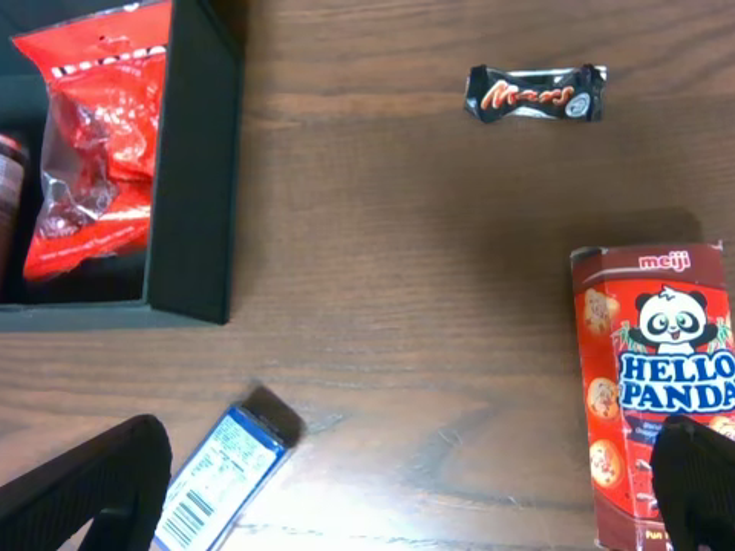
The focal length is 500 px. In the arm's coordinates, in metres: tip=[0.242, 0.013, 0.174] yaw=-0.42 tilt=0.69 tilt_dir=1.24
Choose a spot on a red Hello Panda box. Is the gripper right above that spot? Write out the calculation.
Red Hello Panda box: pixel (662, 389)
Where the gripper would land: (434, 421)
Gap right in the image ≈ 0.106 m
Gap up in the image ≈ 0.017 m
Image right, in the arm's axes = (cos(yaw), sin(yaw)) = (cos(-0.42), sin(-0.42)) = (0.913, -0.408)
Image up, in the arm's axes = (-sin(yaw), cos(yaw)) = (0.408, 0.913)
Move = gap right × image right + gap up × image up = 0.106 × (0.913, -0.408) + 0.017 × (0.408, 0.913) = (0.104, -0.028) m
New position = tip + move = (0.242, 0.013) + (0.104, -0.028) = (0.346, -0.015) m
Distance to move = √(0.104² + (-0.028)²) = 0.108 m
Lined up (within 0.02 m)? 0.108 ≥ 0.02, so no
